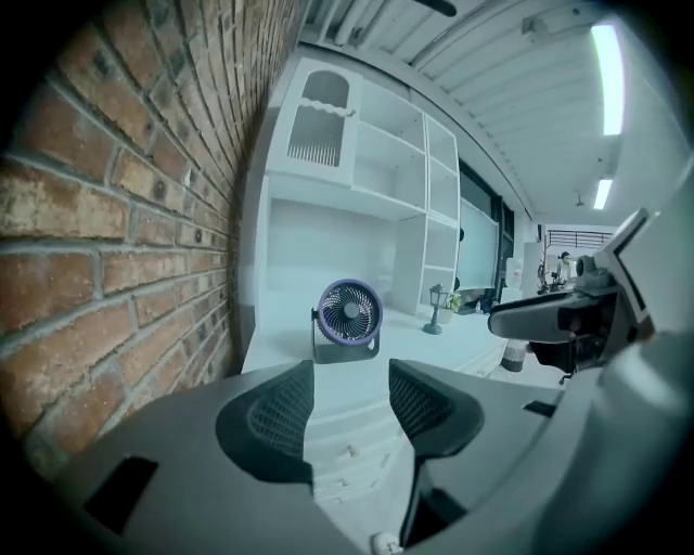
Of the point at (444, 289) and the point at (475, 169), the camera is farther from the point at (475, 169).
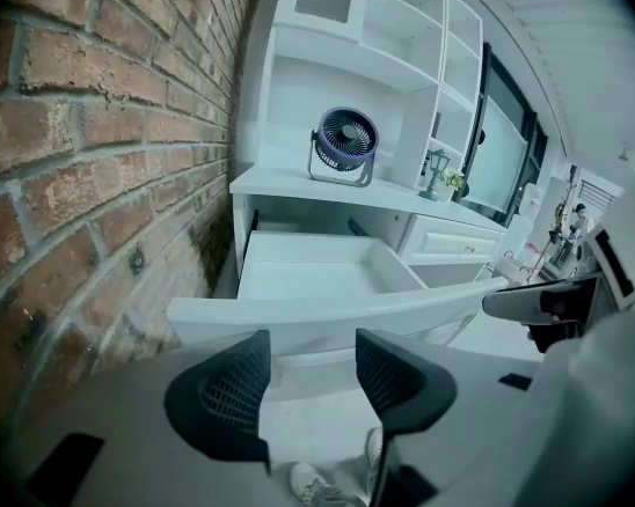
Of the point at (254, 395) and the point at (400, 192), the camera is farther from the point at (400, 192).
